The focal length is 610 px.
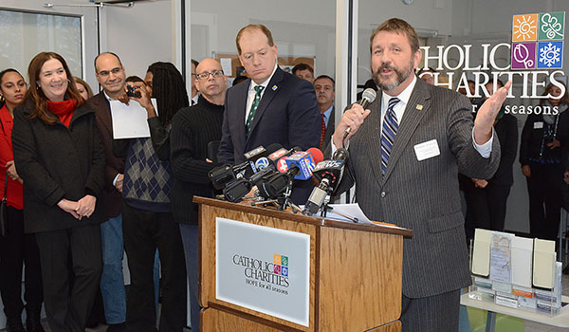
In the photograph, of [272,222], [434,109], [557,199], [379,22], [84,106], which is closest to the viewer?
[272,222]

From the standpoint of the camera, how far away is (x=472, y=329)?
3.44 m

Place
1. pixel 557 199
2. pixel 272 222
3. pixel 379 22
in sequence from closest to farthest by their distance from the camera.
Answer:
pixel 272 222 < pixel 557 199 < pixel 379 22

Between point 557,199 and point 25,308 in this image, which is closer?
point 557,199

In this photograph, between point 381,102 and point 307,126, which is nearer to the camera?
point 381,102

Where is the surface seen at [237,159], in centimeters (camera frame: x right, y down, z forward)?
(-25, -3, 330)

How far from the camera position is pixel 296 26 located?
3766 mm

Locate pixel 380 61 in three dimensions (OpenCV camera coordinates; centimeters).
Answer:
(39, -43, 249)

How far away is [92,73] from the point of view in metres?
5.75

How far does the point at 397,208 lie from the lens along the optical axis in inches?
95.7

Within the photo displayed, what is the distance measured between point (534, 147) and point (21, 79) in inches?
151

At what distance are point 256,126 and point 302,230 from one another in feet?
4.51

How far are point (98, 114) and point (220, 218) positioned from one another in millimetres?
2407

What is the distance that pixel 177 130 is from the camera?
3.71 meters

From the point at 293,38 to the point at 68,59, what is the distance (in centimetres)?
278

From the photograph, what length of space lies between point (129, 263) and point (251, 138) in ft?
4.77

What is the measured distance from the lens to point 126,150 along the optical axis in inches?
161

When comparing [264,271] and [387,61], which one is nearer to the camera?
[264,271]

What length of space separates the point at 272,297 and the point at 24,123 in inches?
101

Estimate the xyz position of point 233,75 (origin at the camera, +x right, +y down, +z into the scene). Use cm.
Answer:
(-36, -63, 426)

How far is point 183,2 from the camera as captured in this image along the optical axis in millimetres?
4617

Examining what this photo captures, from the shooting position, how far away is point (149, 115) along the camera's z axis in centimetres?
388

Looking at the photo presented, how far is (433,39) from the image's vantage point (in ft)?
10.5
